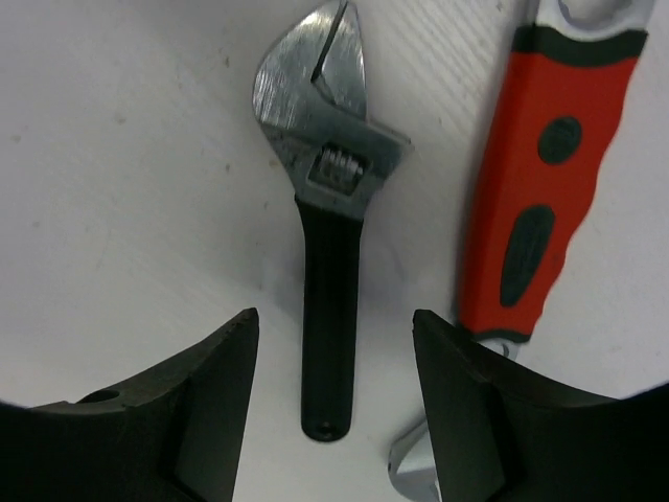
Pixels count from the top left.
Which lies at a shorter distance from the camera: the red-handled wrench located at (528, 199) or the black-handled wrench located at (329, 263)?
Comparing the red-handled wrench located at (528, 199) with the black-handled wrench located at (329, 263), the nearer to the camera is the red-handled wrench.
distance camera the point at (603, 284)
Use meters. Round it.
The point at (603, 284) is at a depth of 0.16 meters.
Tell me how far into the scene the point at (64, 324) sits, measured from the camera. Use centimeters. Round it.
Looking through the camera, the point at (64, 324) is about 17 centimeters away.
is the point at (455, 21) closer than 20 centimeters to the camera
Yes
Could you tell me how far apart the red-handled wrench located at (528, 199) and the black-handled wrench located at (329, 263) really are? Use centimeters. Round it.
distance from the red-handled wrench located at (528, 199) to the black-handled wrench located at (329, 263) is roughly 7 centimeters
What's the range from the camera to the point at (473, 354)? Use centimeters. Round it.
The distance between the lens and the point at (473, 354) is 10 centimeters.
